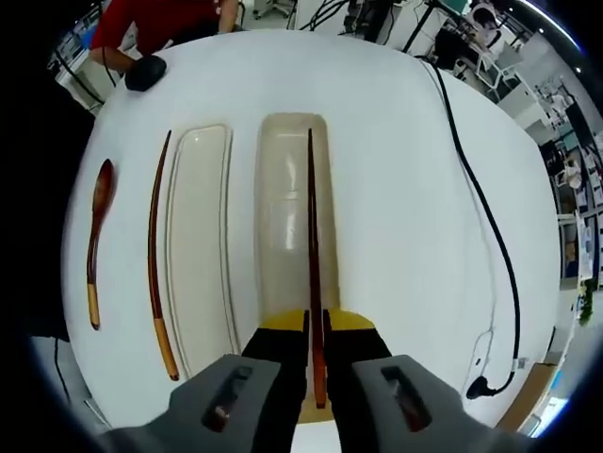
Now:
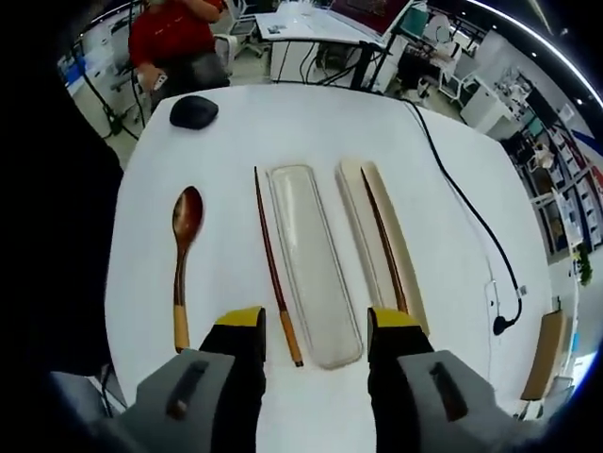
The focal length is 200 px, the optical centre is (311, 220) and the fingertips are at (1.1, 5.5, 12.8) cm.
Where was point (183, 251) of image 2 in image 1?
[96, 225]
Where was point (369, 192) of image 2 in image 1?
[311, 161]
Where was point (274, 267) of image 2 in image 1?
[155, 258]
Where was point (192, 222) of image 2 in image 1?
[103, 195]
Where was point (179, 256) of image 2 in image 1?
[93, 231]
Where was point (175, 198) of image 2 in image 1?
[99, 171]
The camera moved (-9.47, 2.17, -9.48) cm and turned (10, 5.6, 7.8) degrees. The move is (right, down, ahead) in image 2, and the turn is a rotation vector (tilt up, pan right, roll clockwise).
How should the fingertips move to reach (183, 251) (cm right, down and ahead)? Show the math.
In image 1: (96, 225)
Lens distortion: too large to triangulate
Depth by eye ≈ 18.0 cm
Right of the camera ≈ -13.8 cm
Down from the camera ≈ 3.3 cm
From the fingertips = (right, down, depth) - fingertips = (-13.8, 3.3, 18.0) - (1.1, 5.5, 12.8) = (-14.9, -2.2, 5.2) cm
Between the fingers? no
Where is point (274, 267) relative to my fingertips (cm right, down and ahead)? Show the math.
In image 1: (155, 258)
Lens distortion: too large to triangulate
Depth by eye ≈ 19.7 cm
Right of the camera ≈ -3.8 cm
Down from the camera ≈ 4.8 cm
From the fingertips = (right, down, depth) - fingertips = (-3.8, 4.8, 19.7) - (1.1, 5.5, 12.8) = (-4.9, -0.7, 6.9) cm
Between the fingers? no
